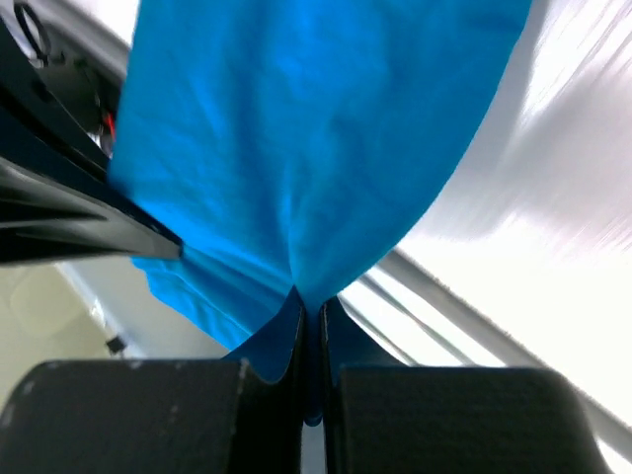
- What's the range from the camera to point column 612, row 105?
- 5.3 in from the camera.
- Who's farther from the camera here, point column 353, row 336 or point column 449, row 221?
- Point column 449, row 221 sits farther back.
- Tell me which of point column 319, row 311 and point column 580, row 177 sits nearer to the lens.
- Point column 319, row 311, I think.
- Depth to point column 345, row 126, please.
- Depth: 5.7 in.
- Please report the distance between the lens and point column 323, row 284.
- About 5.1 in.
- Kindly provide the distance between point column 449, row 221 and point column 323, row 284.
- About 3.8 in.
